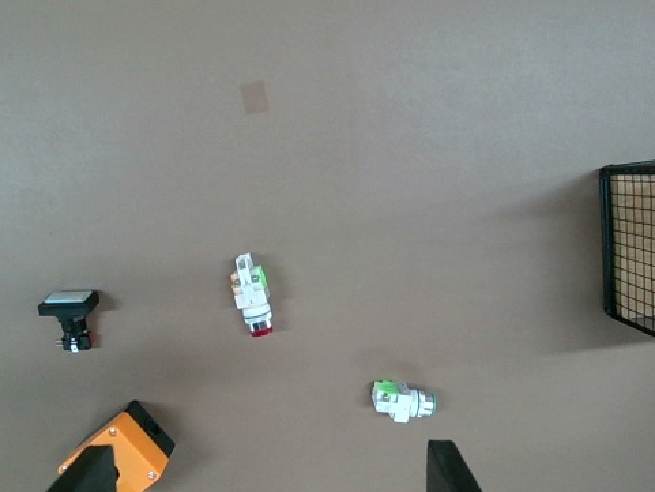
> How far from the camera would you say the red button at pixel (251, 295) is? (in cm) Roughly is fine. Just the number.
51
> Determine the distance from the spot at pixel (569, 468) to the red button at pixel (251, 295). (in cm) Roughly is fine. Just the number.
41
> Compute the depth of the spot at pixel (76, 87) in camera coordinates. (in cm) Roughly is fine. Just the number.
51
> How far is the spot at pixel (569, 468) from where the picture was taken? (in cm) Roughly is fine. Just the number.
59
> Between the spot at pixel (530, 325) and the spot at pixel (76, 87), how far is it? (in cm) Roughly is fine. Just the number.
53
